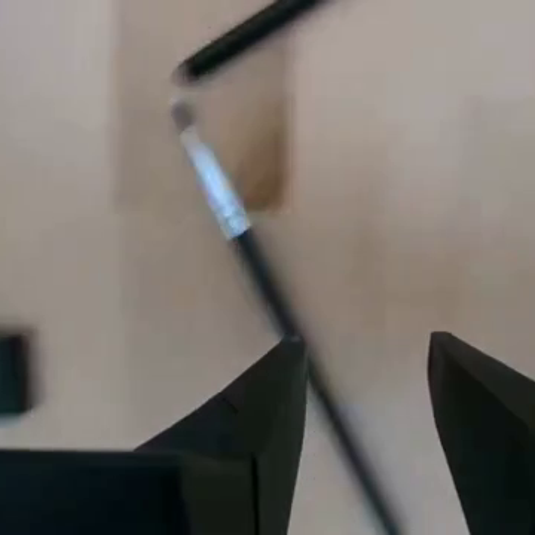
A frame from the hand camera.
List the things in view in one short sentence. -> A thin brush with a black handle and silver ferrule, the end of another black rod-like object, a small dark object at the left edge, black gripper fingers and a light wood-toned surface are in view.
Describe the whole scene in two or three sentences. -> A slim brush with a black handle and a shiny silver ferrule lies diagonally on a pale, wood-toned surface. Part of another black rod-like object enters from the top, and a small dark object sits at the left edge. Black gripper fingers reach in from the bottom, and the image is somewhat blurry.
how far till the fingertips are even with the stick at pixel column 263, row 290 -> 30 mm ahead.
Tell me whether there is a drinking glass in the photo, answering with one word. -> No
